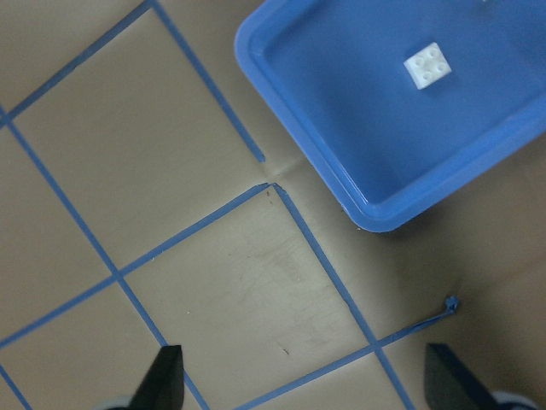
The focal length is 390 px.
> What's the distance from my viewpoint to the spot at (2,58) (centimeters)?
It's 48.1 centimeters away.
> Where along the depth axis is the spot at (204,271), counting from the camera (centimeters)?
It's 49.9 centimeters away.
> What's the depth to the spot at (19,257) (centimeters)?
53.0 centimeters.
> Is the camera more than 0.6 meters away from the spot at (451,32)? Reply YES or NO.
NO
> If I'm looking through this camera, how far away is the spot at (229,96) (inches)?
The spot at (229,96) sits about 17.9 inches away.
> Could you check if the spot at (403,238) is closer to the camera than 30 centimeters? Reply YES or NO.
NO
